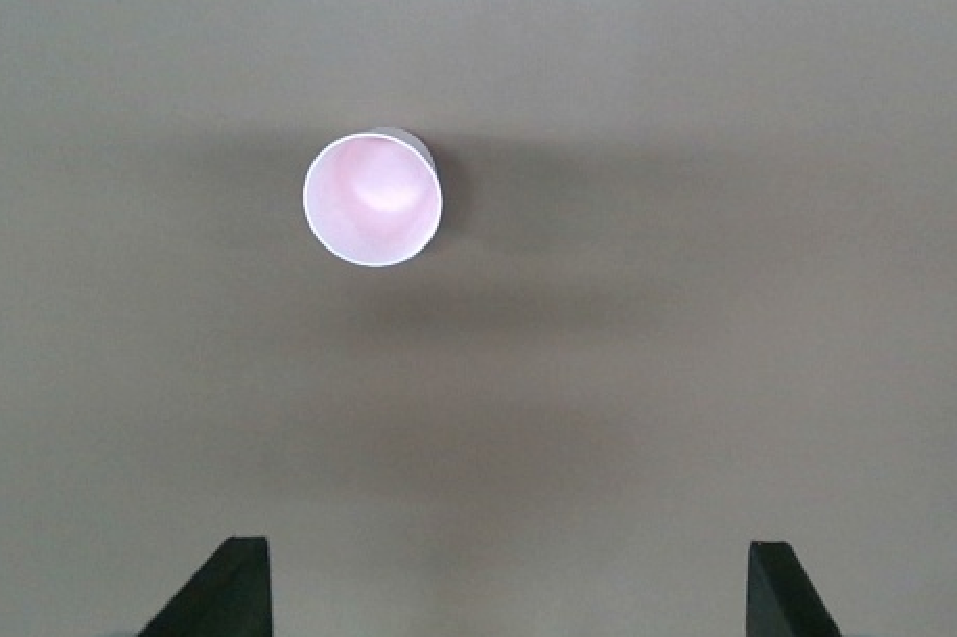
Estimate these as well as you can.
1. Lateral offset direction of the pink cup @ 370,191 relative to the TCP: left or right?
left
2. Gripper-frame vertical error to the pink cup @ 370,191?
up 71mm
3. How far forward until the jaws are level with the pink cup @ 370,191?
365mm
